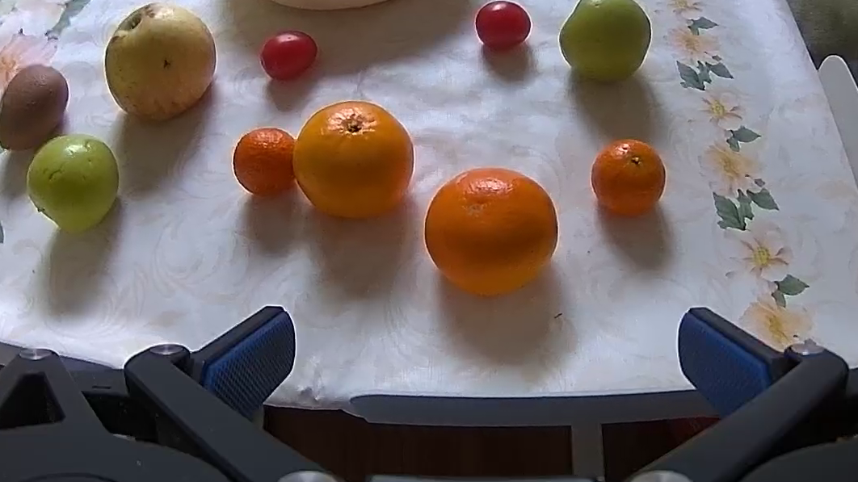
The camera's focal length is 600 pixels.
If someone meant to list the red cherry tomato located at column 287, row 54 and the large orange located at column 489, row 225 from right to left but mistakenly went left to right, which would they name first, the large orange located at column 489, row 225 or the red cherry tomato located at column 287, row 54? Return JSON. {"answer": "the red cherry tomato"}
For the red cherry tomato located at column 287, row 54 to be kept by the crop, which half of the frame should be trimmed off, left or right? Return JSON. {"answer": "right"}
